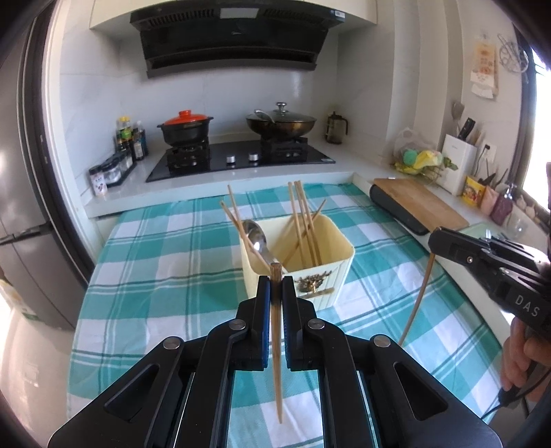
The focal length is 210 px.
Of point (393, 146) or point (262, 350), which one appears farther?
point (393, 146)

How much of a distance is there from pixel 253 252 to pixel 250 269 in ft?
0.17

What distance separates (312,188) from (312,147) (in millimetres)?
420

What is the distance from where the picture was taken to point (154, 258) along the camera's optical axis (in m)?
0.44

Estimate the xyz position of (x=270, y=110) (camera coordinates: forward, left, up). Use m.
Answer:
(1.076, 0.019, 0.669)

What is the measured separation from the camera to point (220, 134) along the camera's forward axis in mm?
1088

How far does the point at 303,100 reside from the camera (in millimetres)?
1081

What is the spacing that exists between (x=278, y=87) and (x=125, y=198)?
96.2 cm

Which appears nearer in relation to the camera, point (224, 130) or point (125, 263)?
point (125, 263)

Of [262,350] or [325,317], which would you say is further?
[325,317]

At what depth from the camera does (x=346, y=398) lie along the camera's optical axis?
43mm

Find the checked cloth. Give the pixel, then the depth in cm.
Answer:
[155, 268], 41.7 cm

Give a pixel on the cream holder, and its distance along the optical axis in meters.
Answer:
[330, 275], 0.298 meters

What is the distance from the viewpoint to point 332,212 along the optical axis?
624mm

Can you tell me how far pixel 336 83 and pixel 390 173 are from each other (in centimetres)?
70.3

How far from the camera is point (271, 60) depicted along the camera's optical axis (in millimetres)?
831

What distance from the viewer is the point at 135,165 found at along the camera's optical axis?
0.83 m

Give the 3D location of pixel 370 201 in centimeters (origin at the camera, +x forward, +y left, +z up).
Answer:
(70.2, -34.3, 9.6)

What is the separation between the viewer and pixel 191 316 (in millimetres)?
334
